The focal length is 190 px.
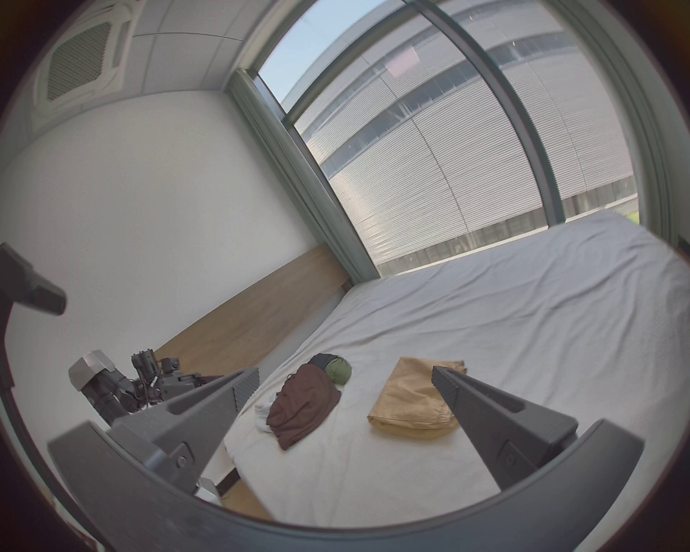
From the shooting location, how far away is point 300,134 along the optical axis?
4.617 ft

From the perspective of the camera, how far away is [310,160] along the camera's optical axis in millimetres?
1427

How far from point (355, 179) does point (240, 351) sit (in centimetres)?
142.9

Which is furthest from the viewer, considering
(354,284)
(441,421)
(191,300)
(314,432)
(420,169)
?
(354,284)

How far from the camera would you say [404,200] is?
1249mm

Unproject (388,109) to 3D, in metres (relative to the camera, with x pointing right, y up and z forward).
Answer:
(0.298, 1.138, 0.992)

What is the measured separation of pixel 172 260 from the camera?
2.674 ft

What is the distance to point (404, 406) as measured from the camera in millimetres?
405

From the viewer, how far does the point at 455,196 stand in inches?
41.54

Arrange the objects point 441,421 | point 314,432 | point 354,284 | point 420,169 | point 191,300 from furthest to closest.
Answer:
point 354,284
point 420,169
point 191,300
point 314,432
point 441,421

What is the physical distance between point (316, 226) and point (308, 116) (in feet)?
3.208

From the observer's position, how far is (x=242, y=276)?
43.42 inches

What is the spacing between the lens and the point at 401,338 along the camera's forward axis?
72.1cm

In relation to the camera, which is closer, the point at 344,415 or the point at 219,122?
the point at 344,415

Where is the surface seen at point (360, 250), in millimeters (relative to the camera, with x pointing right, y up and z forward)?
(134, 209, 1518)

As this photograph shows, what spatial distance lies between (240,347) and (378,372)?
2.530 feet

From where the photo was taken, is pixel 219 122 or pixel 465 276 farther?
pixel 219 122

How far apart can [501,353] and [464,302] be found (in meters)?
0.314

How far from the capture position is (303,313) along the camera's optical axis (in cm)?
128.2

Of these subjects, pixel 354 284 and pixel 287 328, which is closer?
pixel 287 328

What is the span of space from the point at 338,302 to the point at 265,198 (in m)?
1.057

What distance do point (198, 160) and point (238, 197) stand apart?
0.437m

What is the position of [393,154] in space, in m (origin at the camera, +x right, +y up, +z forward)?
(0.339, 0.846, 1.139)
